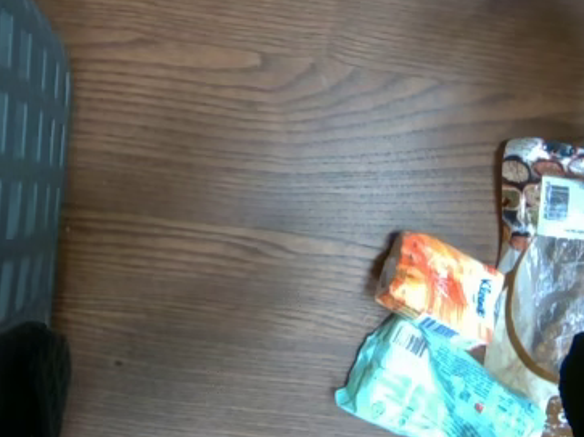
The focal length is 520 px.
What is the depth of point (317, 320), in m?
0.357
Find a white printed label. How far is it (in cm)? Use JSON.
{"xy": [578, 217], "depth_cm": 34.1}
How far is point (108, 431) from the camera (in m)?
0.341
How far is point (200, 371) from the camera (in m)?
0.348
